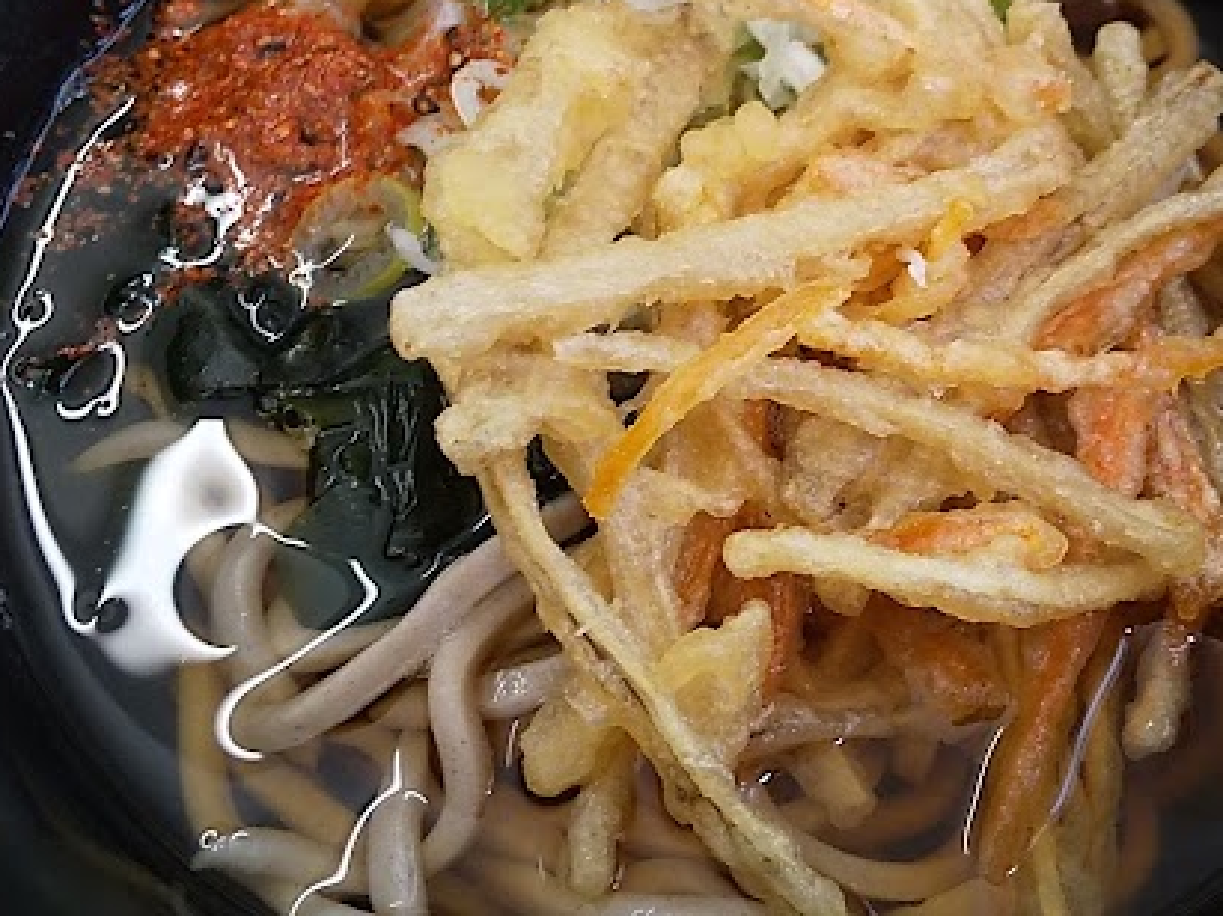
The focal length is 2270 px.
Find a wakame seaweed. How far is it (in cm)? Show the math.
Position in the image: (346, 429)
Opposite edges: (224, 286), (438, 569)
Size in pixels = √((438 - 224)² + (569 - 286)²) = 355 px
True size ≈ 3.4 cm
Distance = focal length · true size / size in pixels = 2270 · 3.4 / 355 = 21.7 cm
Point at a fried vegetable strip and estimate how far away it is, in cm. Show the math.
Position in the image: (712, 254)
Opposite edges: (391, 337), (1069, 165)
Size in pixels = √((1069 - 391)² + (337 - 165)²) = 699 px
True size ≈ 6.1 cm
Distance = focal length · true size / size in pixels = 2270 · 6.1 / 699 = 19.8 cm
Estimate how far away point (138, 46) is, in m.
0.248
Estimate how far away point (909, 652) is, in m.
0.203
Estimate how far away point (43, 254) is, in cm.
23.3
